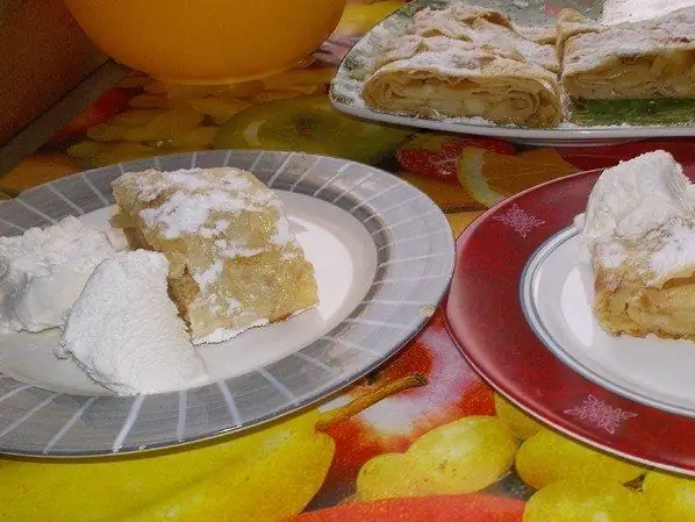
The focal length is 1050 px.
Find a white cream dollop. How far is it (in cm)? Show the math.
Pixel: (131, 328)
Opposite edges: (101, 263), (159, 391)
Size in the image = √((159 − 101)² + (391 − 263)²) = 141 px
Actual size ≈ 5.8 cm
Distance = focal length × actual size / size in the image = 1050 × 5.8 / 141 = 43.2 cm
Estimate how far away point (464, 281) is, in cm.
45.7
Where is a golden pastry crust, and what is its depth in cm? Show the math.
Pixel: (464, 84)
Opposite edges: (373, 72), (559, 95)
Size in the image = √((559 − 373)² + (95 − 72)²) = 187 px
Actual size ≈ 11.2 cm
Distance = focal length × actual size / size in the image = 1050 × 11.2 / 187 = 62.9 cm
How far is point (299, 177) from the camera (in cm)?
54.6
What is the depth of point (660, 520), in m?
0.380
